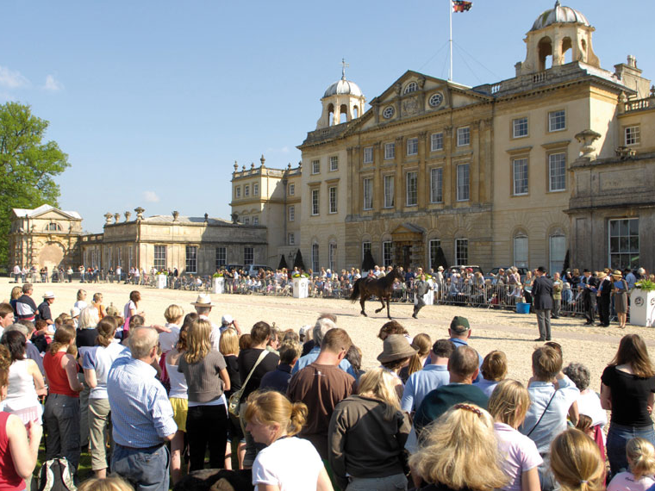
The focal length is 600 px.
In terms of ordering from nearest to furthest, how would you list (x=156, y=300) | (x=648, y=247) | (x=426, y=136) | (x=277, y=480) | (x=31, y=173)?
1. (x=277, y=480)
2. (x=648, y=247)
3. (x=156, y=300)
4. (x=426, y=136)
5. (x=31, y=173)

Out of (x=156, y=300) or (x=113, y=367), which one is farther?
(x=156, y=300)

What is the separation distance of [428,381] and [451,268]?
91.7ft

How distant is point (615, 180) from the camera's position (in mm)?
23068

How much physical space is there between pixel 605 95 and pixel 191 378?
31.2 meters

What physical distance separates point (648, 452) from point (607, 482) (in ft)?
4.08

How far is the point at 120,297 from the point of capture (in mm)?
29384

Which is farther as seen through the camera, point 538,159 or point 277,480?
point 538,159

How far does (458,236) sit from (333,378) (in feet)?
106

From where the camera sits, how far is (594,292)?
17.9 meters

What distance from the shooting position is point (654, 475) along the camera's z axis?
11.2 feet

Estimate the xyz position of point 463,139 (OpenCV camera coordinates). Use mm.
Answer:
(8165, -6398, 36041)

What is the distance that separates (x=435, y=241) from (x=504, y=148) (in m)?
7.01

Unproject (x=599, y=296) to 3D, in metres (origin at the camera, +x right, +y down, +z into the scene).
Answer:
(7.85, 1.48, 17.28)

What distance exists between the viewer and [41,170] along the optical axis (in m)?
55.3

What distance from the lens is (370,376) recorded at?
390 cm

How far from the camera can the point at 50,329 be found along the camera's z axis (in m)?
8.55

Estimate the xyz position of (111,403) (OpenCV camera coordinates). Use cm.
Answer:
(-159, 117, 437)

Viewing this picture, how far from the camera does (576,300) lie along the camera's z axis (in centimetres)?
2057

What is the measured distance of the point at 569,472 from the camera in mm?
2466

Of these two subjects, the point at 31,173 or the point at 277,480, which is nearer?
the point at 277,480

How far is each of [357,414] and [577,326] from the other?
51.5 ft

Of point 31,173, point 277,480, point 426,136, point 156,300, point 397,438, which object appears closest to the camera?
point 277,480
